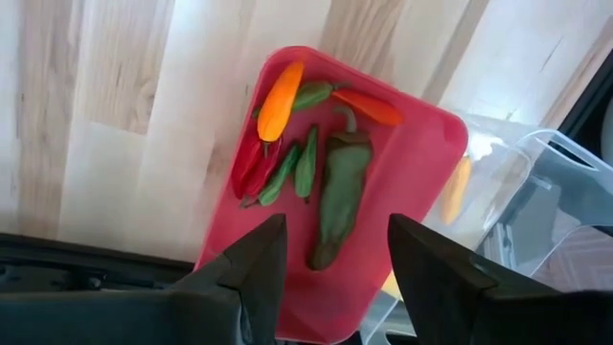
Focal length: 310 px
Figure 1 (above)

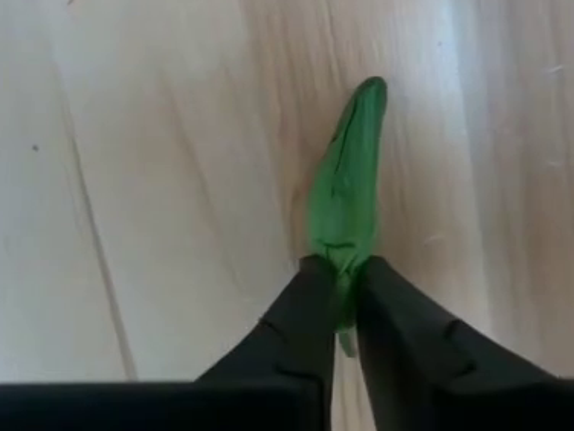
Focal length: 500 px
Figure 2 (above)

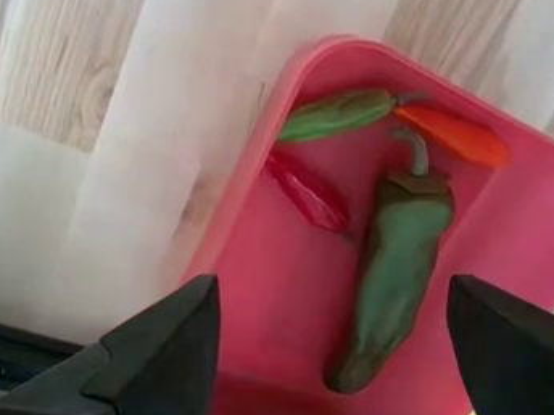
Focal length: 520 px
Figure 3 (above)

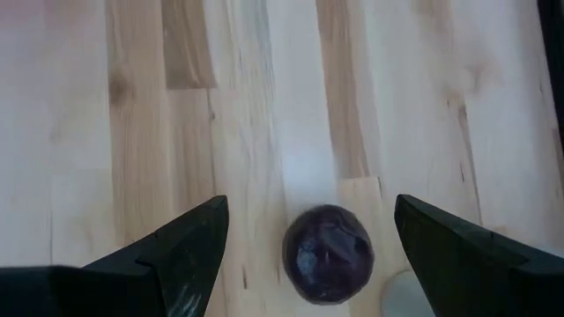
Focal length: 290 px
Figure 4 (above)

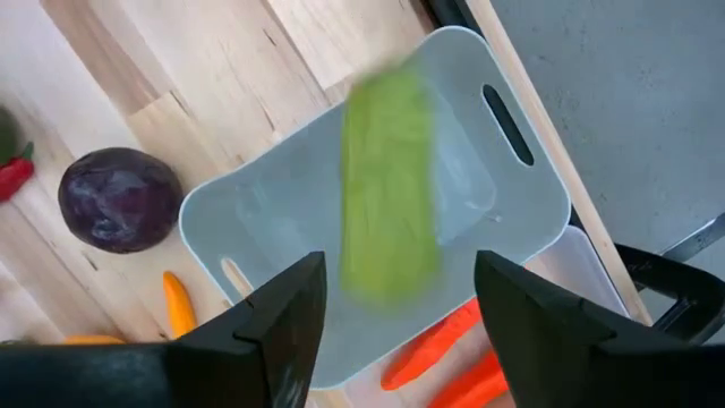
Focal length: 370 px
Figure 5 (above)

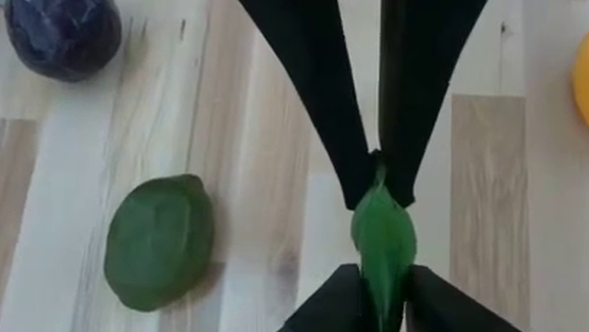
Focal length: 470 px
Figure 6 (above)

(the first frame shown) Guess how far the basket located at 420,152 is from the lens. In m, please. Somewhere near 0.210 m.
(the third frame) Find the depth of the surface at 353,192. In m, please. The camera is 0.235 m from the surface at 353,192.
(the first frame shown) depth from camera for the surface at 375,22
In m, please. It's roughly 0.206 m from the lens.
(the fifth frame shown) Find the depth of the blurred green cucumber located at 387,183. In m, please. It's roughly 0.264 m from the lens.
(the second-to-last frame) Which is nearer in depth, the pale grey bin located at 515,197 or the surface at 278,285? That would be the surface at 278,285.
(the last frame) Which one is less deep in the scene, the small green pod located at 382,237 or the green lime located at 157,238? Going with the small green pod.
